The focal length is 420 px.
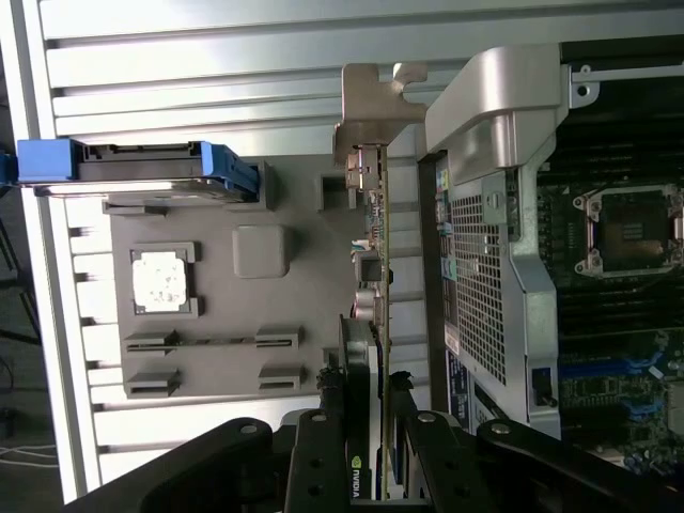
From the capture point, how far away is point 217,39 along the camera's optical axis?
0.358m

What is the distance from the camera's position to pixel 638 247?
356mm

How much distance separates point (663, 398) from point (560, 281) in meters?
0.142

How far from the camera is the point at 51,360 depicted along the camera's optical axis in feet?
1.235

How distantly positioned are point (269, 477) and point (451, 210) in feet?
0.851

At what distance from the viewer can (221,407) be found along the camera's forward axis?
382 millimetres

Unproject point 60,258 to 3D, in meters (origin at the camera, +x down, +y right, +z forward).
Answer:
(-0.003, -0.249, 0.369)

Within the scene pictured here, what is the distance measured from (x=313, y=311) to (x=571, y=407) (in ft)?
0.799

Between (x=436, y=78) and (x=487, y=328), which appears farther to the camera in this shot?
(x=436, y=78)

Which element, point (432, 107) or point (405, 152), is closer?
point (432, 107)

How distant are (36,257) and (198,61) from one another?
0.223 metres

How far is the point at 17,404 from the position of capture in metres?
1.244

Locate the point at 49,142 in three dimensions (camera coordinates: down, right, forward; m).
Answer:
(-0.059, -0.144, 0.205)

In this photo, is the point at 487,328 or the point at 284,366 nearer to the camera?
the point at 487,328

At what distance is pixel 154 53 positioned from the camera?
35.9 centimetres

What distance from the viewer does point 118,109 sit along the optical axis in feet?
1.191

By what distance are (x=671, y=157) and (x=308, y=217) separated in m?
0.311

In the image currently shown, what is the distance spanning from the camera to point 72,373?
37.9 centimetres

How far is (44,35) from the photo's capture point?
0.359m

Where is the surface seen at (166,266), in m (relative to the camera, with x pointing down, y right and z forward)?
(0.004, -0.146, 0.350)

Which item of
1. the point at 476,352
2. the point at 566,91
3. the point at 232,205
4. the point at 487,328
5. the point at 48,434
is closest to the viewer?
the point at 566,91

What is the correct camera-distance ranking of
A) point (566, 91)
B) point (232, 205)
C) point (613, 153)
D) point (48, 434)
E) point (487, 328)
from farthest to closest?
1. point (48, 434)
2. point (613, 153)
3. point (232, 205)
4. point (487, 328)
5. point (566, 91)

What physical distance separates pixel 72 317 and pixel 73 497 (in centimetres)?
17.1
